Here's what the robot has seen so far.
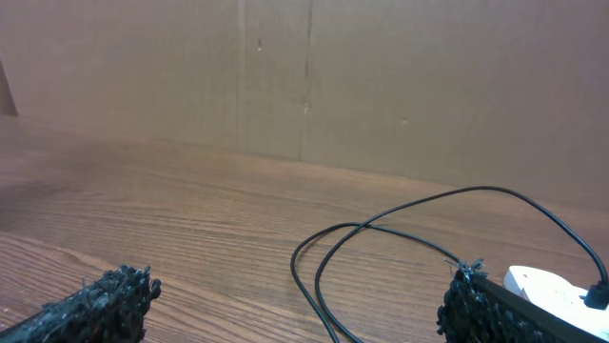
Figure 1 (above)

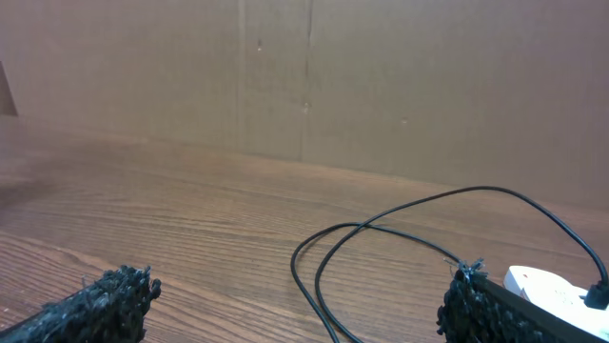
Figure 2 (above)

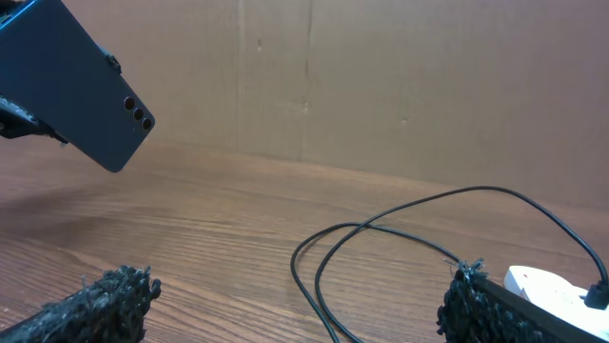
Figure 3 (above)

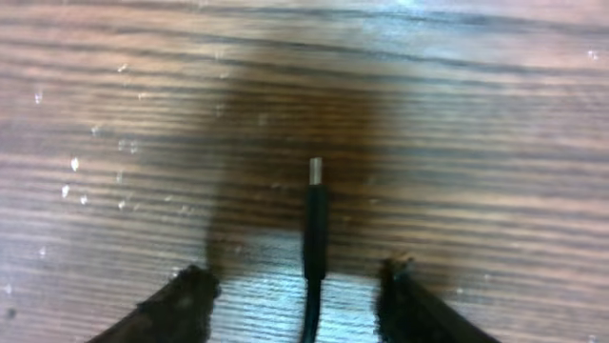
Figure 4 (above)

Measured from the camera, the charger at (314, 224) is 93 millimeters away.
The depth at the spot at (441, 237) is 93 millimeters.
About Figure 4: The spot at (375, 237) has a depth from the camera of 95 millimeters.
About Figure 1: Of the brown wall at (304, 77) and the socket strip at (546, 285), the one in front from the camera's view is the socket strip.
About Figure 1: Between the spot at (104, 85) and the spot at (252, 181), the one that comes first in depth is the spot at (252, 181).
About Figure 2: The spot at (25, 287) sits 320 millimeters from the camera.
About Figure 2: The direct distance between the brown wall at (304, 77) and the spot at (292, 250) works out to 346 millimeters.
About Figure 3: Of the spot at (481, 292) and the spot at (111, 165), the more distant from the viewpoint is the spot at (111, 165).
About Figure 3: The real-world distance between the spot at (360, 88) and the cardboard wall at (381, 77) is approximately 42 millimeters.
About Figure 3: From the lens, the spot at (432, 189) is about 569 millimeters away.
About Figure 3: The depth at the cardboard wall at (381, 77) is 556 millimeters.
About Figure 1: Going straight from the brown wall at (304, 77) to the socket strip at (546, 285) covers 477 millimeters.
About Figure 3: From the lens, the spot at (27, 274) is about 336 millimeters away.
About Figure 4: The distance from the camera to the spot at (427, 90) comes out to 84 millimeters.
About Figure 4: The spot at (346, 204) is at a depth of 94 millimeters.
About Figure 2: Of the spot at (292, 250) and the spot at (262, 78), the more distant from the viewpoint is the spot at (262, 78).
